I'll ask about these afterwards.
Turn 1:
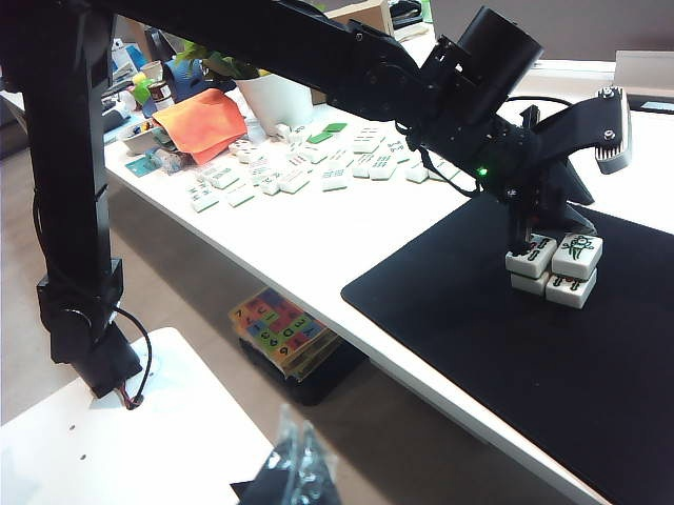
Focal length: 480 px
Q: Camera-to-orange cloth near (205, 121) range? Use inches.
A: 39.9 inches
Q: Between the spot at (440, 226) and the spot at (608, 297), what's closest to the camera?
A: the spot at (608, 297)
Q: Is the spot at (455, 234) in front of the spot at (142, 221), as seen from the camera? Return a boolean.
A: true
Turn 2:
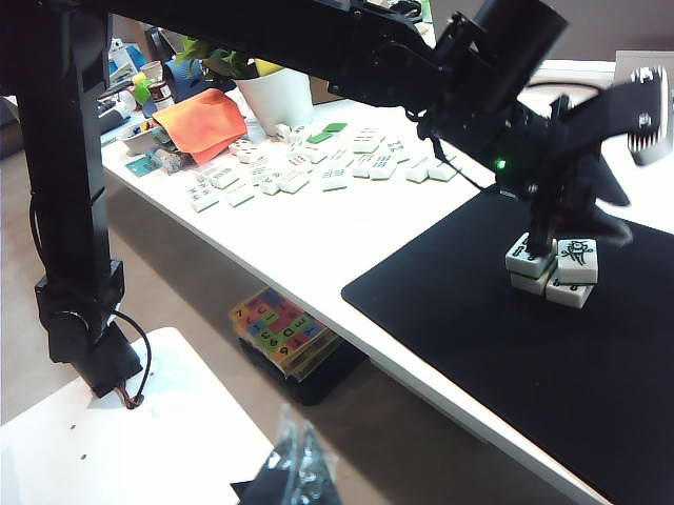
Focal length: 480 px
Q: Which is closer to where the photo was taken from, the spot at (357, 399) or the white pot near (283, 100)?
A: the white pot near (283, 100)
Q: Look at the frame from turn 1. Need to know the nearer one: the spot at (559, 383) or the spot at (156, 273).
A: the spot at (559, 383)
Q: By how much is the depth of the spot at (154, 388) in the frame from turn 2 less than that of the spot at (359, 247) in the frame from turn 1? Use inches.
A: 3.9 inches
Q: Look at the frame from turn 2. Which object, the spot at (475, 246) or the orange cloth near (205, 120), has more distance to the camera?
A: the orange cloth near (205, 120)
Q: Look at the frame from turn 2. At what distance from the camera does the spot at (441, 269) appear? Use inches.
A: 21.9 inches
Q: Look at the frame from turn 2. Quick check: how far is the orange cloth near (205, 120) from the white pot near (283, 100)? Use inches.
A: 6.7 inches
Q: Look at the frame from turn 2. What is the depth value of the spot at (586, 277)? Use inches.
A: 17.4 inches
